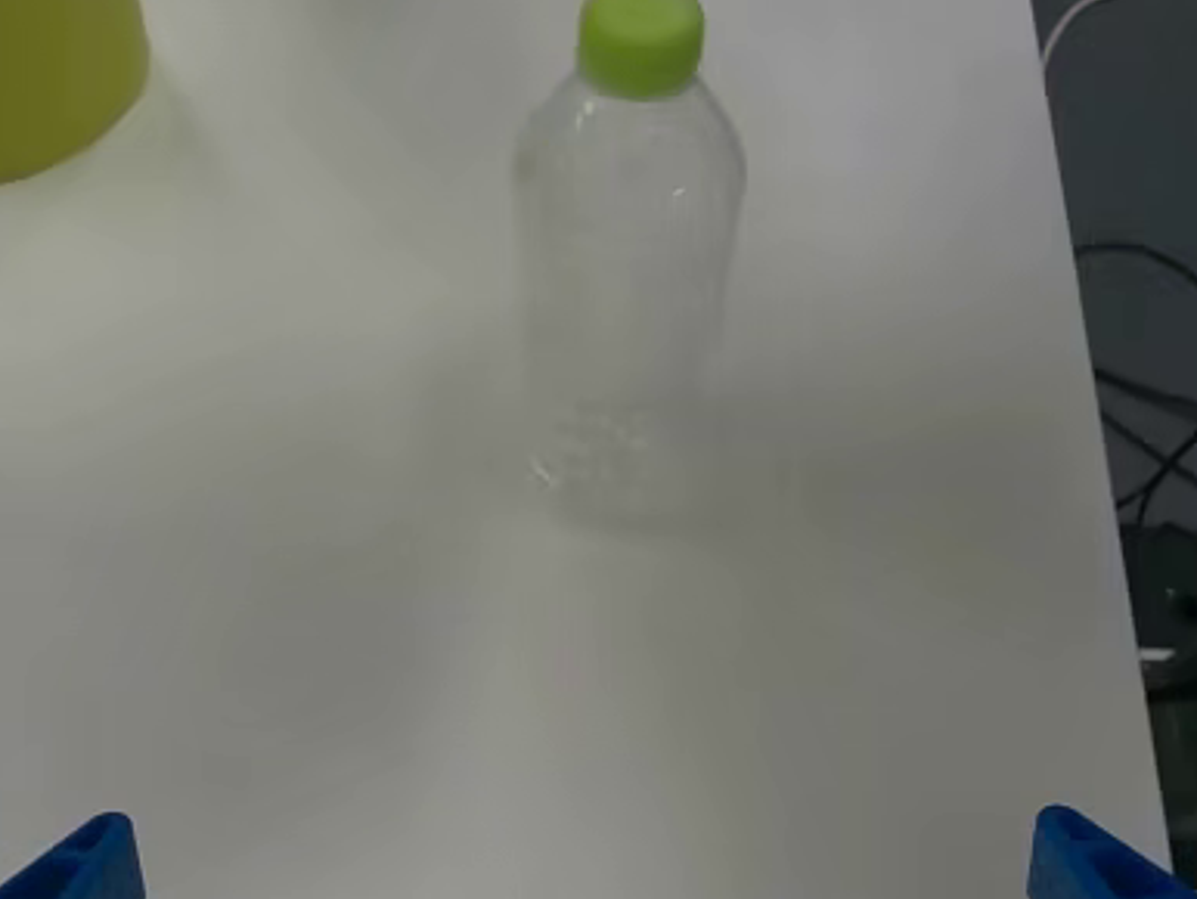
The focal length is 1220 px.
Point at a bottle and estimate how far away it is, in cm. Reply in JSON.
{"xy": [627, 206], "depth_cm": 32.2}
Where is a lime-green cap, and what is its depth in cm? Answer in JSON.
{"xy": [627, 35], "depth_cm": 29.1}
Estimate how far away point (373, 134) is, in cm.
57.0
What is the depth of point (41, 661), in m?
0.423
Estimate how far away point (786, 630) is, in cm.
43.7
